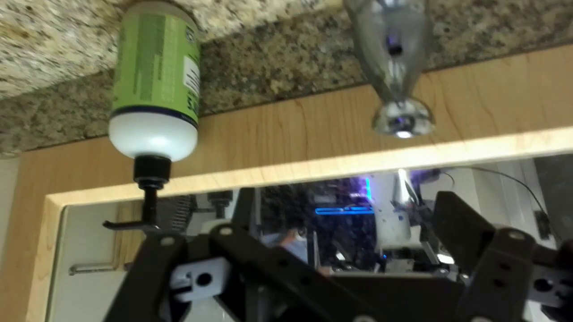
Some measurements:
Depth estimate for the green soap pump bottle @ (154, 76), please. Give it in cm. roughly 24.5 cm
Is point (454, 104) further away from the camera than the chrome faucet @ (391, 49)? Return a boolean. true
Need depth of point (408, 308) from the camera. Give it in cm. roughly 8.4 cm
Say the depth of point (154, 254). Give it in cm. roughly 10.0 cm
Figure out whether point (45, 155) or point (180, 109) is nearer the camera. point (180, 109)
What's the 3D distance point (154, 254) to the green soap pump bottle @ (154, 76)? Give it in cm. roughly 18.1 cm
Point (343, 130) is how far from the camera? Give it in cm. roughly 25.1 cm
